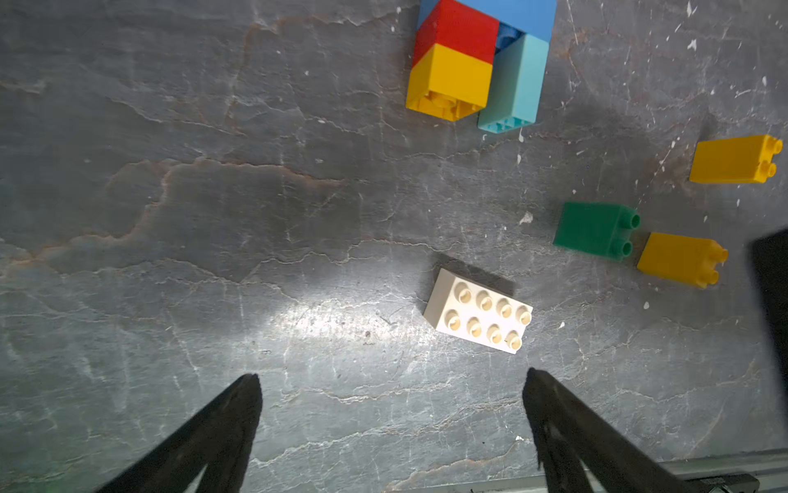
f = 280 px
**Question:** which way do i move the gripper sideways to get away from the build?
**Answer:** Left.

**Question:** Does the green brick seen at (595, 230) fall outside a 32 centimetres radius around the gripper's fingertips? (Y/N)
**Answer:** N.

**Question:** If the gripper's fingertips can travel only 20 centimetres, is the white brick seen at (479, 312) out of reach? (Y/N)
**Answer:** N.

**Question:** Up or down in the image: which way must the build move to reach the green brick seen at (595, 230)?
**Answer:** Down.

